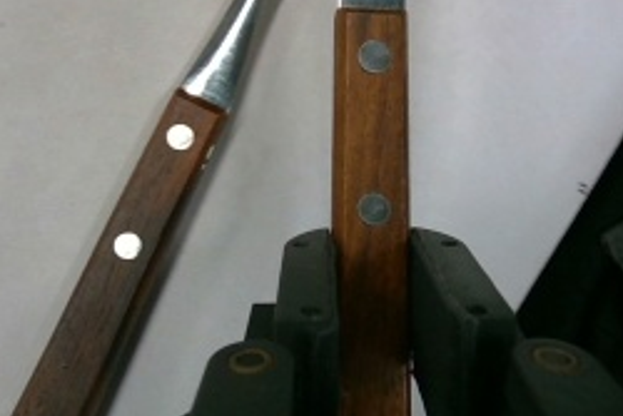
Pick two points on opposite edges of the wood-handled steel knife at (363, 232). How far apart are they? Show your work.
Physical span ≈ 1.3 cm
Opposite edges: (332, 232), (407, 232)
Span in pixels = 407 − 332 = 75 px
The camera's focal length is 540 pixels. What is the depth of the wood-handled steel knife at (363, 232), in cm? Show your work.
Depth = focal length × physical span ÷ span in pixels = 540 × 1.3 ÷ 75 = 9.4 cm
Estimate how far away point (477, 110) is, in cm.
14.1
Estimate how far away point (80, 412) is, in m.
0.12
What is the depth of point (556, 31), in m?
0.14
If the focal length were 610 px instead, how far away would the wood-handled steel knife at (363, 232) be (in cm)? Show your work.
Depth = focal length × physical span ÷ span in pixels = 610 × 1.3 ÷ 75 = 10.6 cm
